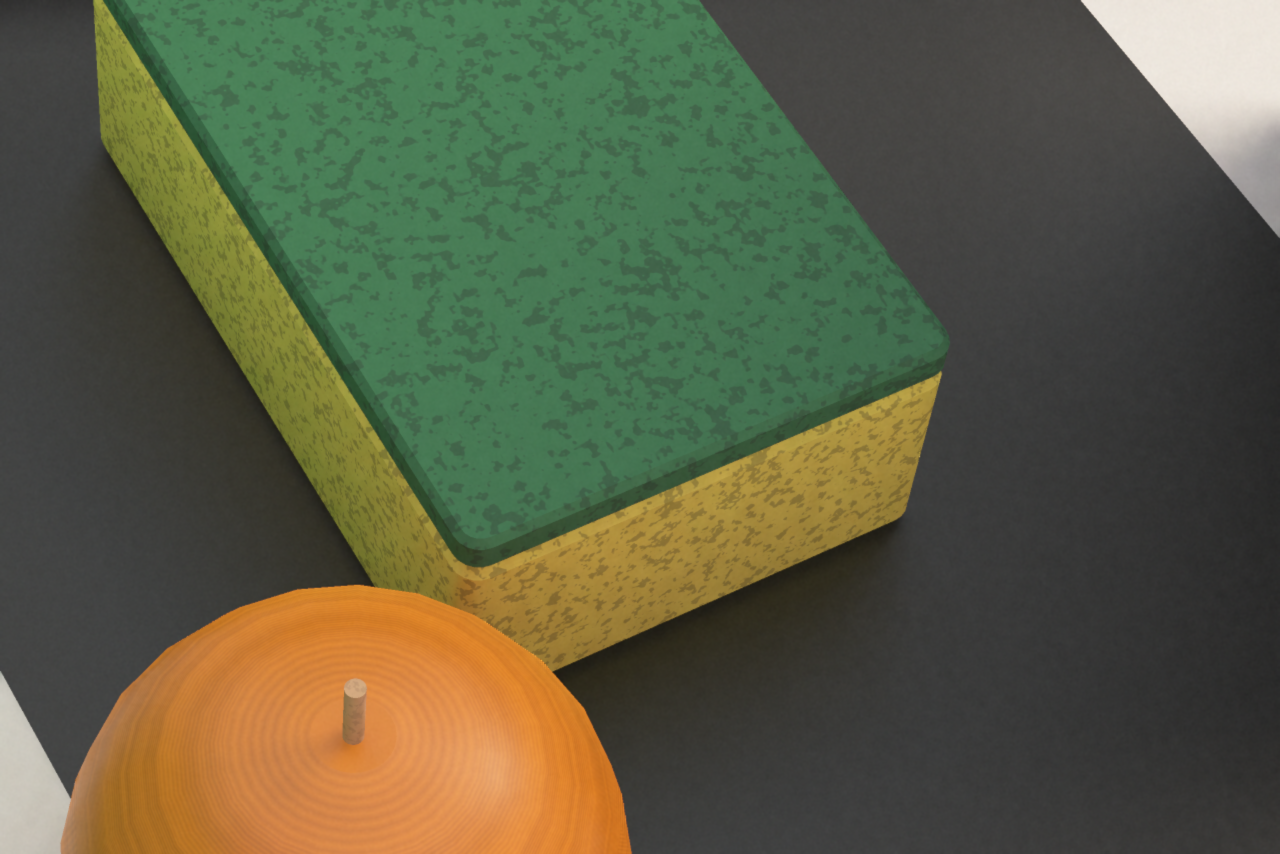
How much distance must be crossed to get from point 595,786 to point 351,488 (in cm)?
7.8

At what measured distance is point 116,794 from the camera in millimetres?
401

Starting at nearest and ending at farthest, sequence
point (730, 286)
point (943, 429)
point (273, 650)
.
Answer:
point (273, 650) → point (730, 286) → point (943, 429)

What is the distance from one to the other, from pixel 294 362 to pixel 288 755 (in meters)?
0.09

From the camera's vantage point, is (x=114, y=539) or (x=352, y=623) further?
(x=114, y=539)

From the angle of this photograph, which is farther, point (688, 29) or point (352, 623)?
point (688, 29)

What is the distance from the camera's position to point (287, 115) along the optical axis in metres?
0.47

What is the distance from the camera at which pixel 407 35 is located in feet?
1.59

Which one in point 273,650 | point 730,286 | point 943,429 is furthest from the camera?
point 943,429

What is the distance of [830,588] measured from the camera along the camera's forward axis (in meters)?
0.49

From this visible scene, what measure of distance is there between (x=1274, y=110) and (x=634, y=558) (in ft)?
0.48

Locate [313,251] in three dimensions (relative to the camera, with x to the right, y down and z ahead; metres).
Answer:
(-0.043, -0.023, 0.462)

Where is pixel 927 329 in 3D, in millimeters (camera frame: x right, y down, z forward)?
(38, -13, 464)

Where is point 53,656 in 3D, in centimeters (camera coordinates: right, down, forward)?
(-7.8, 3.1, 47.0)

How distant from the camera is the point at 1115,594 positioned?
1.612 ft

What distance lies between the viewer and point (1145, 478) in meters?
0.50

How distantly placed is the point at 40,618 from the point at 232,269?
54mm

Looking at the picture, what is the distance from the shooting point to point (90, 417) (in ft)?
1.62

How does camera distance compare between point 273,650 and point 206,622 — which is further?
point 206,622

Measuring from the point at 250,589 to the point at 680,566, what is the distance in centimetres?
5.9

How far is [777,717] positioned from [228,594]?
76 mm

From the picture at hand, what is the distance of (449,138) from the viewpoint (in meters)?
0.48

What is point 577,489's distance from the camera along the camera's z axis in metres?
0.44
